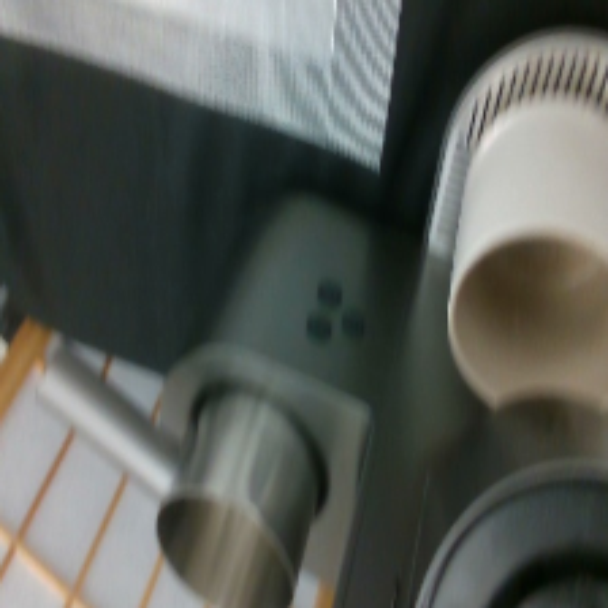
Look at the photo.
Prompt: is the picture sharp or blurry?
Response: pretty blurry

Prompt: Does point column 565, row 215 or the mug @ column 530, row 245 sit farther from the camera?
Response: the mug @ column 530, row 245

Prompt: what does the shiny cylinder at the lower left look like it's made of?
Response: metal, probably steel

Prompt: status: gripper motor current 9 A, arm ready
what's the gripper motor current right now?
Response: the gripper motor current is 9 A.

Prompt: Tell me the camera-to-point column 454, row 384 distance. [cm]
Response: around 39.8 cm

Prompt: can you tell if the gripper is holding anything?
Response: can't tell for sure

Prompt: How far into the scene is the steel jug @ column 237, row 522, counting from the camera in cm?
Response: around 41.5 cm

